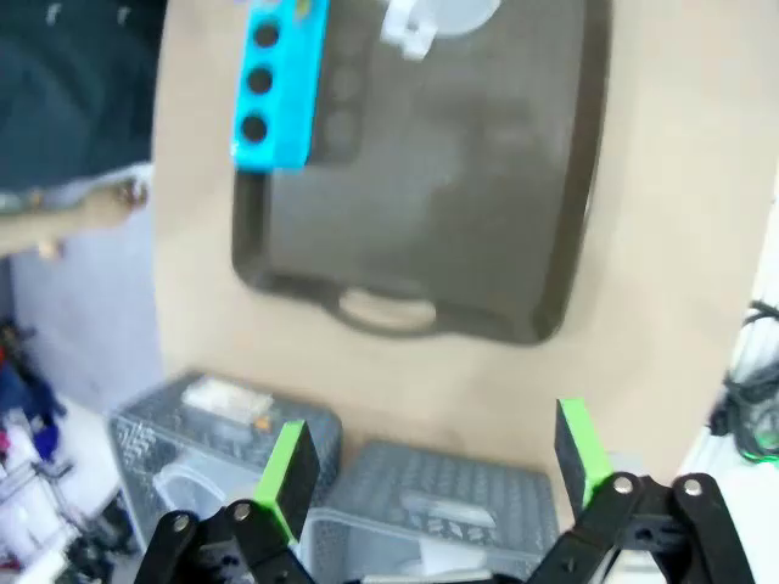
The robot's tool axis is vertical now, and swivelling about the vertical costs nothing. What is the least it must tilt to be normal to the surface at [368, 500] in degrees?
83 degrees.
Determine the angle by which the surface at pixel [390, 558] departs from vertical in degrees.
88 degrees.
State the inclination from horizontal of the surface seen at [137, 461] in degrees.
84 degrees.
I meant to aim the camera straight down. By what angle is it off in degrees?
22 degrees.
